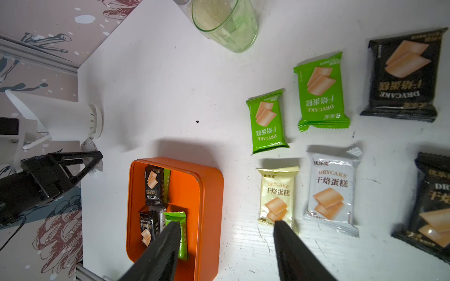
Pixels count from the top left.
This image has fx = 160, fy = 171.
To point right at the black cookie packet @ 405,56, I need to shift 17 centimetres to the right and 9 centimetres up.
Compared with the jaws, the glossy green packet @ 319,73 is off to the right.
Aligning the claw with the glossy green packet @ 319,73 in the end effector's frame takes 11 centimetres to the right and 7 centimetres up.
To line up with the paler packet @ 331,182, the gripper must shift right.
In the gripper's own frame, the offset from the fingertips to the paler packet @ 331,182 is 12 centimetres to the right, 3 centimetres down and 8 centimetres forward.
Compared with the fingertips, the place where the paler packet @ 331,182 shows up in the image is higher.
